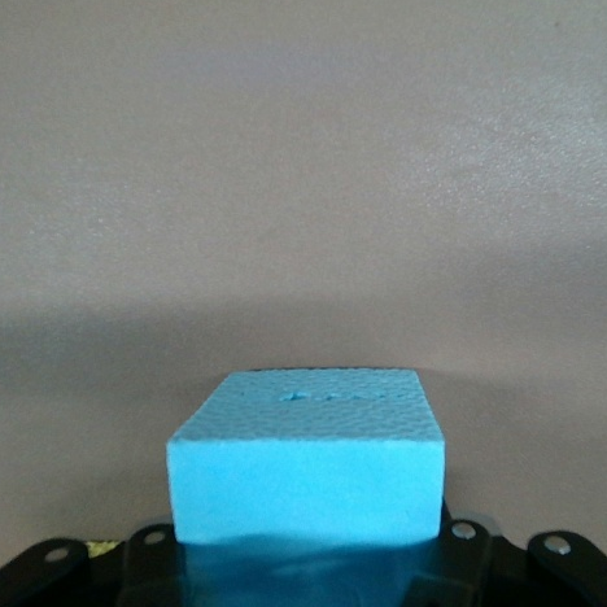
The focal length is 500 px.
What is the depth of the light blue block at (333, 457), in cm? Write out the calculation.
Actual span ≈ 5.7 cm
Opposite edges: (167, 457), (444, 457)
Span in pixels = 444 - 167 = 277 px
Distance from the camera = focal length × actual span / span in pixels = 500 × 5.7 / 277 = 10.3 cm
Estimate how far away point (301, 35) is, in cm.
15.5
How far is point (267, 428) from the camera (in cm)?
11.0
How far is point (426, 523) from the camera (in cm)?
10.7
